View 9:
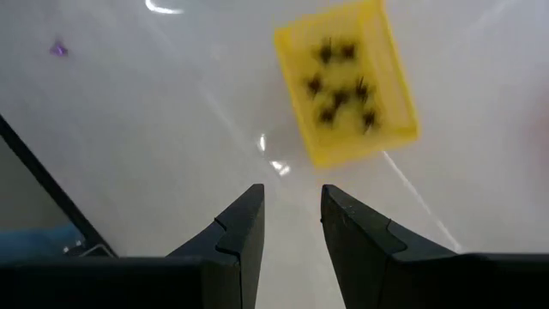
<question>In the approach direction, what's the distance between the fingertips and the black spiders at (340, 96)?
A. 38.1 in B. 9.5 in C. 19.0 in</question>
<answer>B</answer>
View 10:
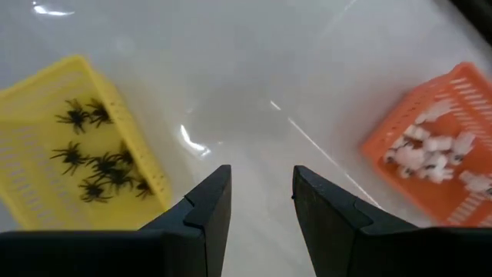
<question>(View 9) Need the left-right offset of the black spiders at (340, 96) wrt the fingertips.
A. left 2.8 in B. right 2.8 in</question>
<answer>B</answer>
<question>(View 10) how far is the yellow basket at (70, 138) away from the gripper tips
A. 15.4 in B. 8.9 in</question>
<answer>B</answer>
